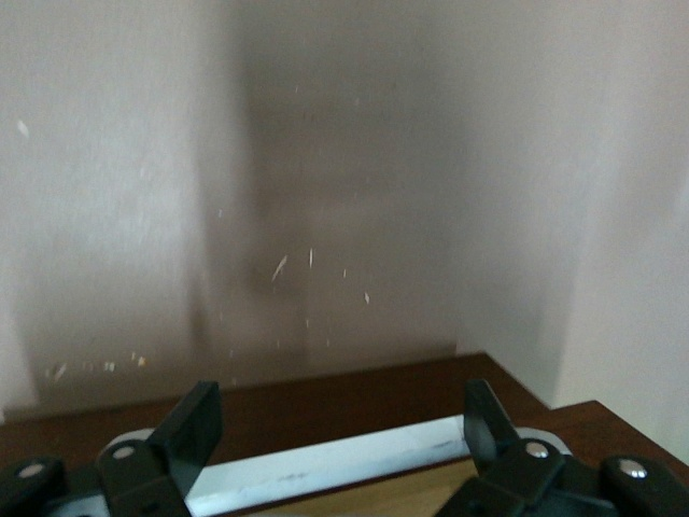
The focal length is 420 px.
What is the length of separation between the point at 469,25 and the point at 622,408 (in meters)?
0.375

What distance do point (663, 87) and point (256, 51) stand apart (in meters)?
0.297

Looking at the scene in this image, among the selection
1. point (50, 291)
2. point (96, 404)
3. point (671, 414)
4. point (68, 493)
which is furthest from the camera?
point (671, 414)

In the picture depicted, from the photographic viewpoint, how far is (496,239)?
30.9cm

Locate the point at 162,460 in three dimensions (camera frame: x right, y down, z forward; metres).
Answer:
(-0.051, 0.054, 0.114)

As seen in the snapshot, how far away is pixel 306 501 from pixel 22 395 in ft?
0.630

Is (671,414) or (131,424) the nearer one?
(131,424)

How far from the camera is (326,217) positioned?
10.60 inches

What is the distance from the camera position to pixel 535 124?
0.290 meters

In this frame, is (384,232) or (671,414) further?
(671,414)

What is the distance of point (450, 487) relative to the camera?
19.1 cm

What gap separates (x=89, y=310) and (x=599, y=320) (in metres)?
0.390

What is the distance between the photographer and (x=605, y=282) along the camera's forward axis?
1.146 feet

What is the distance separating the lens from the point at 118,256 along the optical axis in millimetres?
242

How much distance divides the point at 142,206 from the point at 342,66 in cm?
14.2

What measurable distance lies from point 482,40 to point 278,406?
0.864 ft

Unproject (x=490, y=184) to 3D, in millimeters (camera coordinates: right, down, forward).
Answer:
(101, -55, 294)

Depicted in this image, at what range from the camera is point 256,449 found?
22.1 cm

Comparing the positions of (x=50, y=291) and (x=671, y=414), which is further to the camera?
(x=671, y=414)

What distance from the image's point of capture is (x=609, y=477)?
0.313ft

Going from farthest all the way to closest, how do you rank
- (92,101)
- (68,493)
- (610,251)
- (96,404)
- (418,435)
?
(610,251)
(96,404)
(92,101)
(418,435)
(68,493)

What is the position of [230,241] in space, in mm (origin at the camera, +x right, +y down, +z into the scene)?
(-72, -13, 257)

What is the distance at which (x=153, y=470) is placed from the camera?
103 mm
